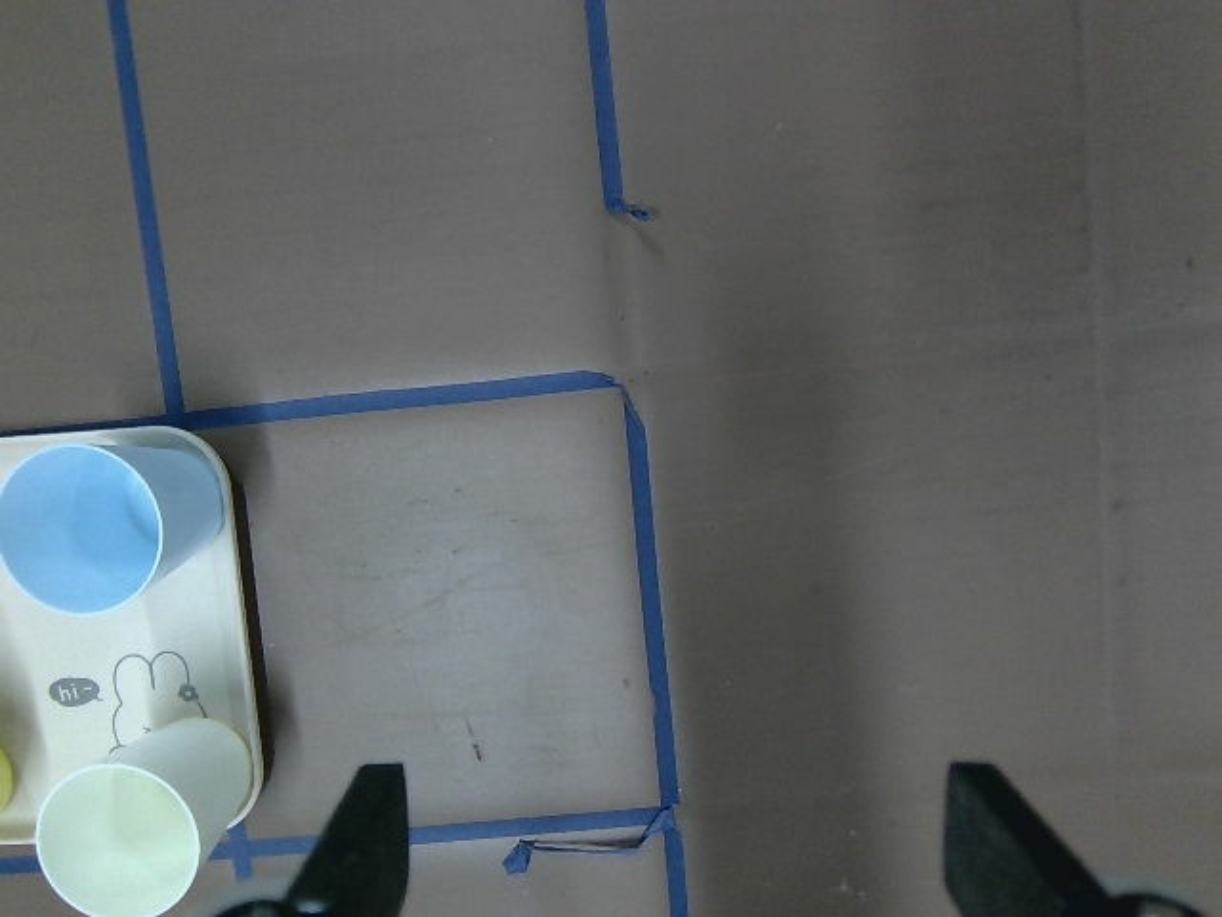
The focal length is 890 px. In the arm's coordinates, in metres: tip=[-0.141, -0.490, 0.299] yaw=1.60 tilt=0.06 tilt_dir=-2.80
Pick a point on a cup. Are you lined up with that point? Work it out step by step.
Cup: pixel (128, 826)
Spot straight below the gripper: (654, 536)
Gap right in the picture ≈ -0.276 m
Gap up in the picture ≈ -0.145 m
Picture right, in the arm's axes = (cos(yaw), sin(yaw)) = (cos(1.60), sin(1.60)) = (-0.029, 1.000)
Picture up, in the arm's axes = (-sin(yaw), cos(yaw)) = (-1.000, -0.029)
Move = gap right × picture right + gap up × picture up = -0.276 × (-0.029, 1.000) + (-0.145) × (-1.000, -0.029) = (0.153, -0.272) m
Target = tip + move = (-0.141, -0.490) + (0.153, -0.272) = (0.012, -0.762) m
Length of the move = √(0.153² + (-0.272)²) = 0.312 m
Lined up (within 0.02 m)? 0.312 ≥ 0.02, so no
